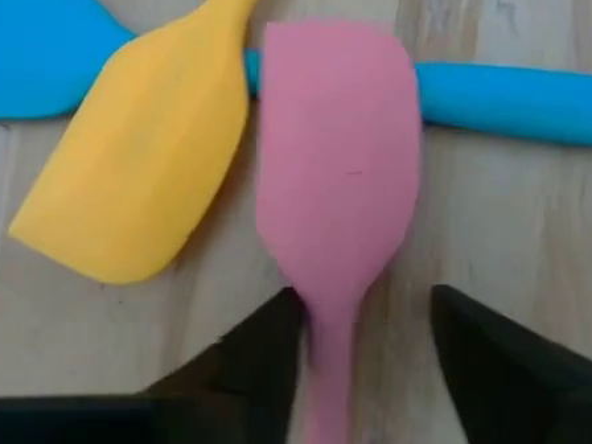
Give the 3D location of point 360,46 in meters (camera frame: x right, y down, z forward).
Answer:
(0.014, -0.037, 0.091)

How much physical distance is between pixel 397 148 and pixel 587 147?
41 mm

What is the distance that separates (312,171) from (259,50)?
3.0 cm

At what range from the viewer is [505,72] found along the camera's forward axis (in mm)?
86

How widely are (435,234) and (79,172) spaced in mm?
73

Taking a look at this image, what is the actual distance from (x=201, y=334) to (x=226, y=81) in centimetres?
5.3

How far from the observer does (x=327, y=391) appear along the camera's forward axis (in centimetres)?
9.0

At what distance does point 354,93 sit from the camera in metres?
0.090

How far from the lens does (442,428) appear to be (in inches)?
3.64

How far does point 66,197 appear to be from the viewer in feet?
0.281

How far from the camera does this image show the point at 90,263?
86mm

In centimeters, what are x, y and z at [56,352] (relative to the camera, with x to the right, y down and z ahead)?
(-4.9, 2.7, 9.1)

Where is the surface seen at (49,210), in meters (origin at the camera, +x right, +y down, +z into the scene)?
(-0.048, -0.002, 0.086)

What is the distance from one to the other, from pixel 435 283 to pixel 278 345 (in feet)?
0.125

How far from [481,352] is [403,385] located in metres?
0.025

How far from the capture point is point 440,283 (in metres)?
0.092

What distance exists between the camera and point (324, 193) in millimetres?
90

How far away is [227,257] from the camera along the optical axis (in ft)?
0.317
